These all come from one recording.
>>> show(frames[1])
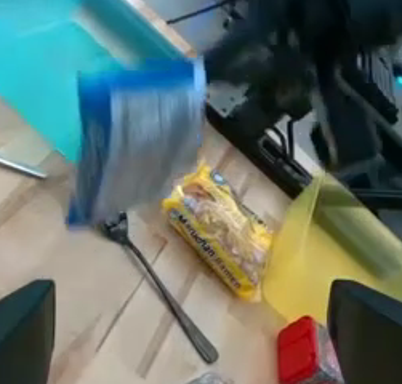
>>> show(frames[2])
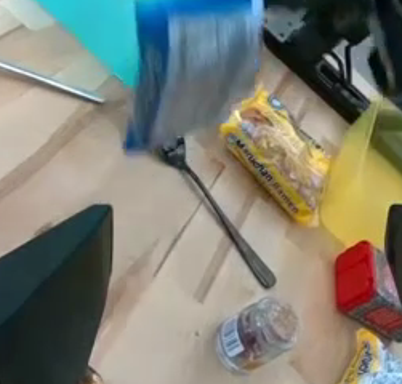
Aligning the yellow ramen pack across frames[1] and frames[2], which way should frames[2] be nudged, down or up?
Down
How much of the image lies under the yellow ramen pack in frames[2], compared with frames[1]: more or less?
More
